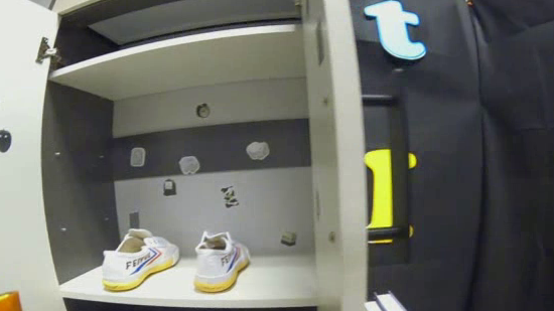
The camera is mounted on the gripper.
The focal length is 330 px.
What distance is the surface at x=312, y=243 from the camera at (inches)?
26.5 inches
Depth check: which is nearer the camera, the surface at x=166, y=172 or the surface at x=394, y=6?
the surface at x=166, y=172
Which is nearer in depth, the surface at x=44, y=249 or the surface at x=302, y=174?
the surface at x=44, y=249
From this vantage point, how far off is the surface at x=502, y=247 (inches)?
30.4 inches
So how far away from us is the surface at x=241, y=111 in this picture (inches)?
28.5 inches
